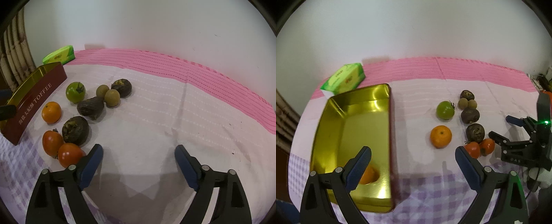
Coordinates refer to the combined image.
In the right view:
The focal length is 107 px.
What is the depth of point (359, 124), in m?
0.218
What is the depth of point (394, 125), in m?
0.217
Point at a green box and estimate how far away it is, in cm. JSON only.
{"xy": [345, 79], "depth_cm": 24.2}
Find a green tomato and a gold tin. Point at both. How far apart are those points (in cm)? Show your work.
Green tomato: at (445, 110), depth: about 19.5 cm
Gold tin: at (327, 120), depth: about 20.2 cm
Difference across the image: about 27.4 cm
Depth difference = 20.2 - 19.5 = 0.7 cm
Distance = sqrt(difference across the image^2 + depth difference^2) = sqrt(27.4^2 + 0.7^2) = 27.4 cm
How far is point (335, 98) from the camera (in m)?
0.219
